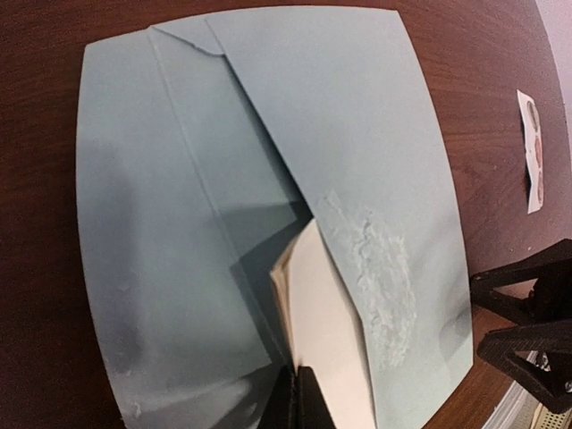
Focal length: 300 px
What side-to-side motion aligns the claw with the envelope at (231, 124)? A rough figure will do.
left: 0.02m

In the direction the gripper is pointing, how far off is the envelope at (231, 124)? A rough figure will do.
approx. 0.02m

